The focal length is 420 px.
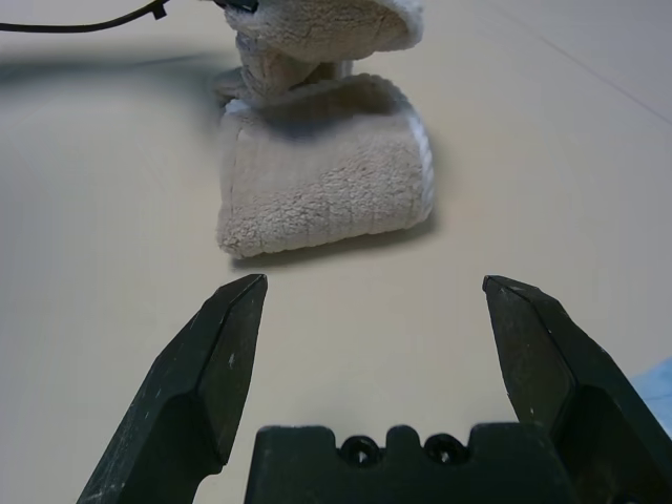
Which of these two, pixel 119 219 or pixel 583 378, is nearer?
pixel 583 378

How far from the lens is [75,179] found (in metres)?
0.273

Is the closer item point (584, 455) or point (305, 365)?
point (584, 455)

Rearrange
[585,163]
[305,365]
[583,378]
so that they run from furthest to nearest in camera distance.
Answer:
[585,163]
[305,365]
[583,378]

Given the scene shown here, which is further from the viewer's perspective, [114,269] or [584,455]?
[114,269]

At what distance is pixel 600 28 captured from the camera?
20.89 inches

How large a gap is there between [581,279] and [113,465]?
0.275 metres

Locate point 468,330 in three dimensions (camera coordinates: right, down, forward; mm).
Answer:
(77, 41, 229)

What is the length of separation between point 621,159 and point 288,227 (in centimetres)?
30.3

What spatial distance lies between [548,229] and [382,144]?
0.135 meters

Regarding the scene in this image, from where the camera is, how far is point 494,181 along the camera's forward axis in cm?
31.1

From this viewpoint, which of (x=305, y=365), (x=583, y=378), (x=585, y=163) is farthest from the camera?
(x=585, y=163)

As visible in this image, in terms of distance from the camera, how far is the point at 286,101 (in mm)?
286

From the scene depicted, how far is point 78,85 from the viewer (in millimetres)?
341

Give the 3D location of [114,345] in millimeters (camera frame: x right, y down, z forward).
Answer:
(-107, 45, 204)

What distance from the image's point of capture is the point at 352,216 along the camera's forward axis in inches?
9.50

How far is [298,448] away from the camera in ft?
0.202

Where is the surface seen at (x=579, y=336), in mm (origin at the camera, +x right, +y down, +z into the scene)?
(53, 17, 86)

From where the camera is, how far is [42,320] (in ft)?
0.685

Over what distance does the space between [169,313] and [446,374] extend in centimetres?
14.8

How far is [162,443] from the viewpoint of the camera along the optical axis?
71 millimetres

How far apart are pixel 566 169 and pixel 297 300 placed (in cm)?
25.1

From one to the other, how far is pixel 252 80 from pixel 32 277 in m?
0.184
